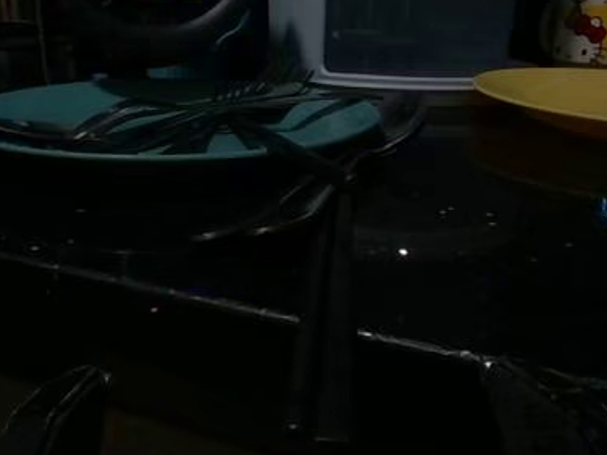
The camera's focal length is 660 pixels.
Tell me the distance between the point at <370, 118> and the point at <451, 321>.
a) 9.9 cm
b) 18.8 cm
b

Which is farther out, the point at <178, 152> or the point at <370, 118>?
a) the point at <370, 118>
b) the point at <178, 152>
a

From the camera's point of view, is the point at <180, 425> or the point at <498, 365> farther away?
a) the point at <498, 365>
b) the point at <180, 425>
b

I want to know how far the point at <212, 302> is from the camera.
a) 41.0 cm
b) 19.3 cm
b

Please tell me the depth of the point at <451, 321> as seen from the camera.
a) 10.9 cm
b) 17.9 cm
b

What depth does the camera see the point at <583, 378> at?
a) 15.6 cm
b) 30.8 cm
a

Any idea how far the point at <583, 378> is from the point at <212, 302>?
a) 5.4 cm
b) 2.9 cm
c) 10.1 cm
c

